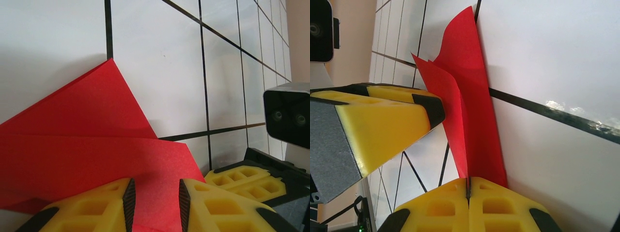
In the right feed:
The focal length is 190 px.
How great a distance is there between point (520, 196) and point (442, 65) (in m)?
0.103

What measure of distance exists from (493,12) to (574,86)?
0.064 m

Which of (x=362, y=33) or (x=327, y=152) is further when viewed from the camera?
(x=362, y=33)

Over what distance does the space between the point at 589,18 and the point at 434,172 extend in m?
0.137

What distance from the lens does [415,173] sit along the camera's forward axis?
0.192 meters

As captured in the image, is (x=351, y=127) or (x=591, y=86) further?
(x=351, y=127)

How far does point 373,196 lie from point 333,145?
36.6 centimetres

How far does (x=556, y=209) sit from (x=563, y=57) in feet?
0.183

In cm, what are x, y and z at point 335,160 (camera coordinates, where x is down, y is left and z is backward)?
(2.0, 6.2, -9.1)

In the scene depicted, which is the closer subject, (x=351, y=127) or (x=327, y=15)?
(x=351, y=127)

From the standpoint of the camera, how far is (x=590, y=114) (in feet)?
0.200

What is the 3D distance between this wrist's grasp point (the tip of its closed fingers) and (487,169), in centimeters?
1.3

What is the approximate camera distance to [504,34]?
95 millimetres

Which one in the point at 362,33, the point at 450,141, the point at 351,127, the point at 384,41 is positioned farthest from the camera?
the point at 362,33

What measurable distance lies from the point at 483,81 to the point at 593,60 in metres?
0.053

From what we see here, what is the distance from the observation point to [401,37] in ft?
0.865

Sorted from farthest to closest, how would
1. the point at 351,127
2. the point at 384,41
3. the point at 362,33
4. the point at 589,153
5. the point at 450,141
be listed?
the point at 362,33 > the point at 384,41 > the point at 450,141 > the point at 351,127 > the point at 589,153

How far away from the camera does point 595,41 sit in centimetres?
6.1

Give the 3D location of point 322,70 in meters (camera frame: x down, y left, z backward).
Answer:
(-0.037, 0.110, -0.147)

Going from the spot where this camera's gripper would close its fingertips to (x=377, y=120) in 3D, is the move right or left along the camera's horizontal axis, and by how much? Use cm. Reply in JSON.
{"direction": "left", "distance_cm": 4.3}

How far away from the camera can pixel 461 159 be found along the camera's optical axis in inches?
4.52

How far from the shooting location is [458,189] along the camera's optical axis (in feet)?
0.256

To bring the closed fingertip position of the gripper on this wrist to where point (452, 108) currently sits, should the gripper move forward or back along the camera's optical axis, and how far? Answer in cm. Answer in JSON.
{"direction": "forward", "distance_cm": 2.6}

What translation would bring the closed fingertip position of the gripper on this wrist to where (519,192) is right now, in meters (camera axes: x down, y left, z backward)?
(-0.002, -0.022, 0.010)

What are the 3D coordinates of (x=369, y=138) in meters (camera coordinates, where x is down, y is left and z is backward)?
(0.009, 0.044, -0.088)

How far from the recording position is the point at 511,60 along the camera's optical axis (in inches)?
3.57

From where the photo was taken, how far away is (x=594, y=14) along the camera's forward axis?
6.1 centimetres
